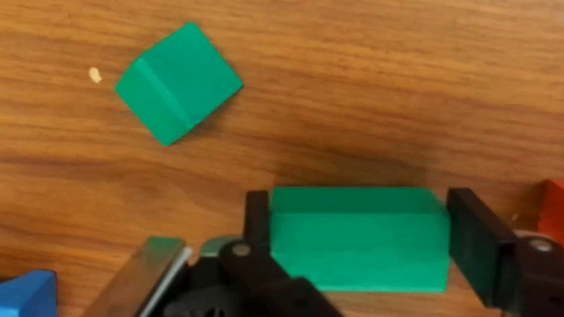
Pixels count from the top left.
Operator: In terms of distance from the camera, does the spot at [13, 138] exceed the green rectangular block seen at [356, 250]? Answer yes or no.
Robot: Yes
